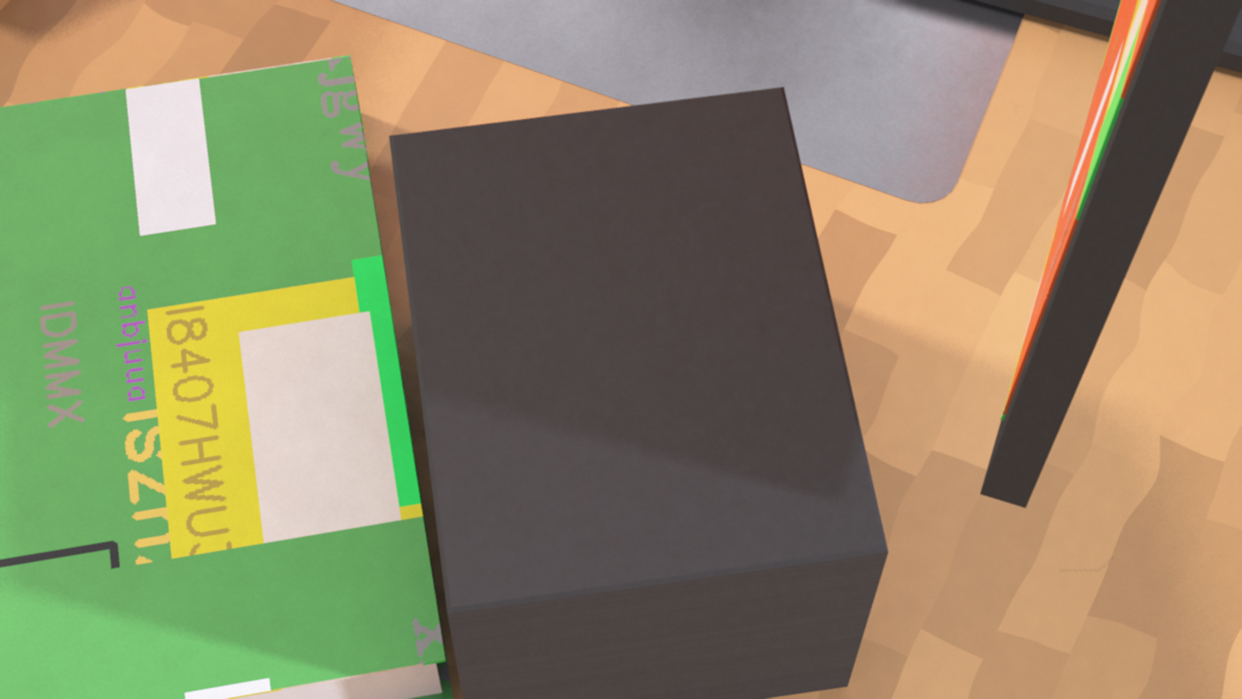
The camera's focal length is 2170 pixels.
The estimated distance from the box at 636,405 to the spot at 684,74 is 14.6 cm.
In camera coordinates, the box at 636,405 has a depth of 39.5 cm.
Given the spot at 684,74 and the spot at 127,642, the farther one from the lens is the spot at 684,74.
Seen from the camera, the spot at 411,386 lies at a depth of 48.1 cm.
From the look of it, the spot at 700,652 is 41.5 cm from the camera.
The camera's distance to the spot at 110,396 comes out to 45.2 cm.
